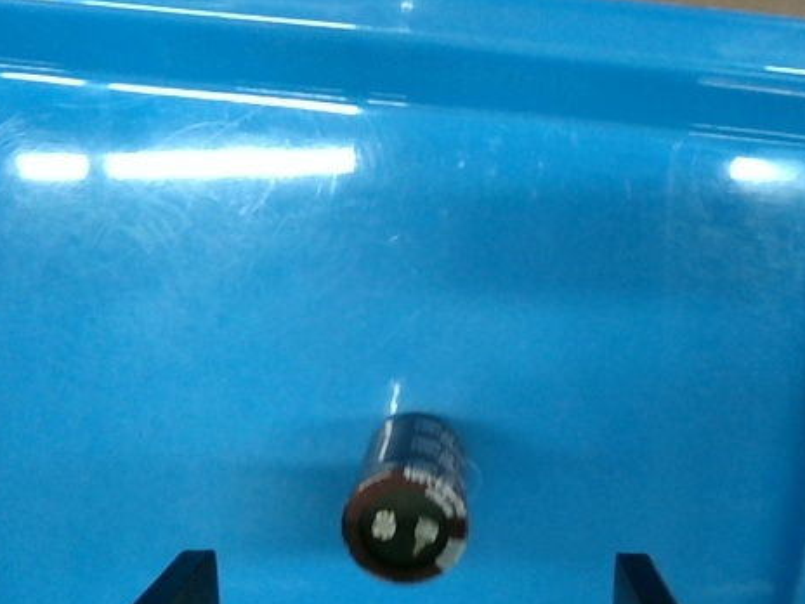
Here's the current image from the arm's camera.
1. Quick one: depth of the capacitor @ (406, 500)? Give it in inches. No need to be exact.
6
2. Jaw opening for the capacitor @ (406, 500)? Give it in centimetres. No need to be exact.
3
